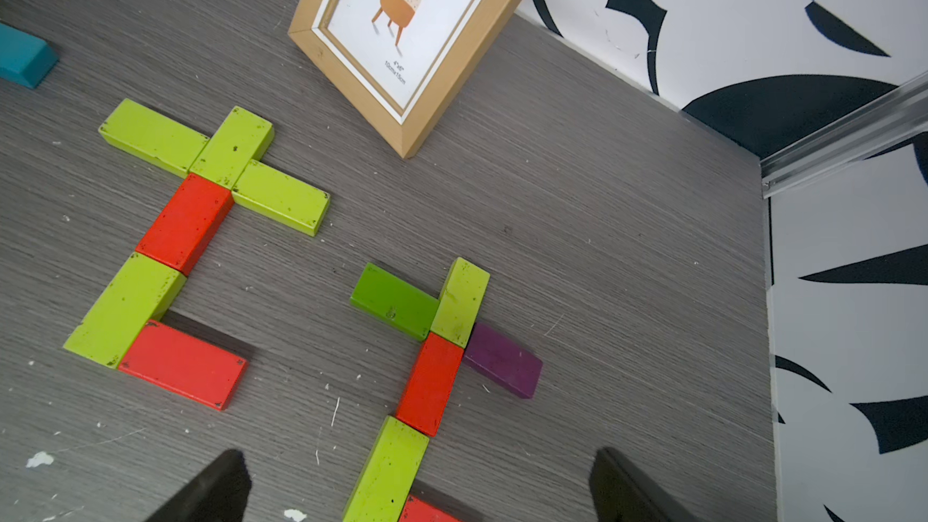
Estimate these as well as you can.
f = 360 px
How do I reposition the tool tip sideways and up or down so it's aimed at the lime green rectangular block at (137, 130)? Use millimetres. Answer in a sentence.
Adjust 200 millimetres to the left and 53 millimetres up.
Do we move right or left to line up with the purple block at (493, 355)? Tell me briefly.
My answer: right.
What lateral correction lines the TCP up with the red block at (169, 359)? Use millimetres. Tell me briefly.
Something like 150 millimetres to the left.
Forward distance along the tool axis, fingertips to the lime green rectangular block at (137, 130)? Use millimetres. Tell me briefly.
Roughly 192 millimetres.
How far ahead, along the approach direction, is the red block at (169, 359) from the gripper fingers? Use millimetres. Tell me briefly.
About 98 millimetres along the axis.
